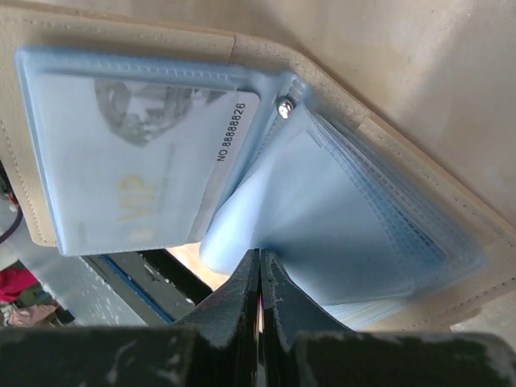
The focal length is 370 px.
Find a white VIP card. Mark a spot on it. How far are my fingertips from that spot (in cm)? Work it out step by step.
Where the fingertips would meet: pixel (261, 255), depth ~ 14.9 cm
White VIP card: pixel (138, 139), depth ~ 10.1 cm
Ahead = object depth - fingertip depth = 10.1 - 14.9 = -4.8 cm
Right of the fingertips ~ -3.3 cm
Down from the fingertips ~ -3.8 cm
Distance = sqrt(ahead**2 + right**2 + down**2) = sqrt((-4.8)**2 + (-3.3)**2 + (-3.8)**2) = 7.0 cm
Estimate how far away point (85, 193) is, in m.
0.112
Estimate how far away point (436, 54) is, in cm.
7.9
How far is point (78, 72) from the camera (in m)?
0.081
